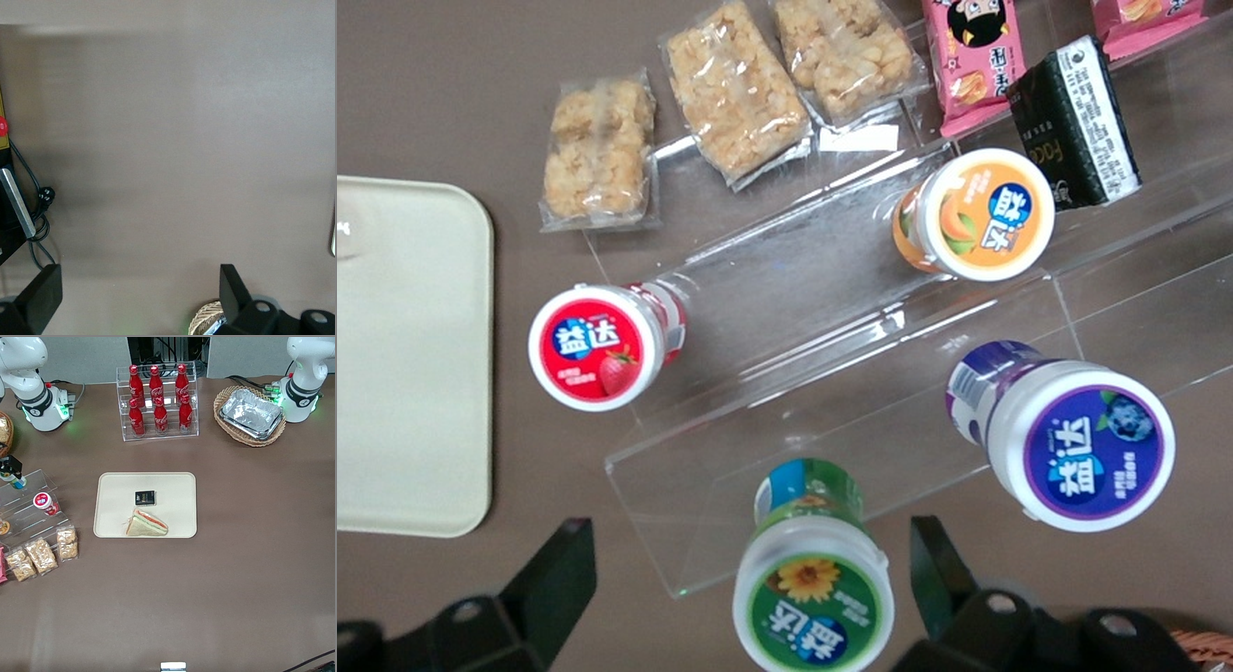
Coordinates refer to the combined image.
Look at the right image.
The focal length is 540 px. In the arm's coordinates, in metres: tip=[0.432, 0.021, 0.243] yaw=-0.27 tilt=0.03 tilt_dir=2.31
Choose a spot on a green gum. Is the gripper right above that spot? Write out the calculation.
Green gum: pixel (814, 596)
Spot straight below the gripper: (778, 424)
Gap right in the image ~ 0.016 m
Gap up in the image ~ -0.035 m
Image right, in the arm's axes = (cos(yaw), sin(yaw)) = (cos(-0.27), sin(-0.27)) = (0.964, -0.267)
Image up, in the arm's axes = (-sin(yaw), cos(yaw)) = (0.267, 0.964)
Move = gap right * image right + gap up * image up = 0.016 * (0.964, -0.267) + (-0.035) * (0.267, 0.964) = (0.006, -0.038) m
Goal = tip + move = (0.432, 0.021) + (0.006, -0.038) = (0.438, -0.017) m
Distance to move = sqrt(0.006**2 + (-0.038)**2) = 0.038 m
Lined up (within 0.02 m)? 0.038 >= 0.02, so no
